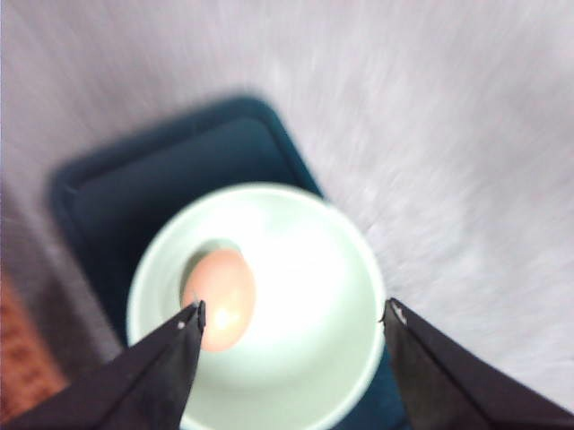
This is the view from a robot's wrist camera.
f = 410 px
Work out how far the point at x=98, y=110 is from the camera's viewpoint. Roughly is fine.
Around 0.28 metres.
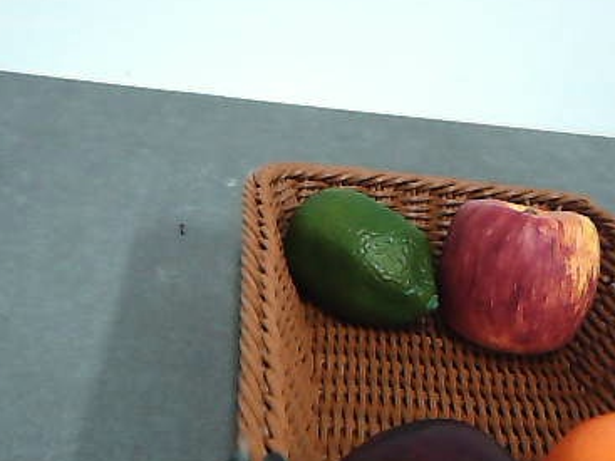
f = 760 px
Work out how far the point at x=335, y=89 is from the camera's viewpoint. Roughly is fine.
Around 0.73 metres.
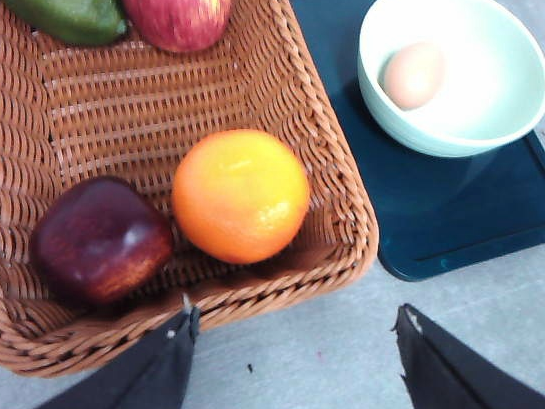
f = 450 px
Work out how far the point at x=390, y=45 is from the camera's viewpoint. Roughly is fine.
Around 0.36 metres.
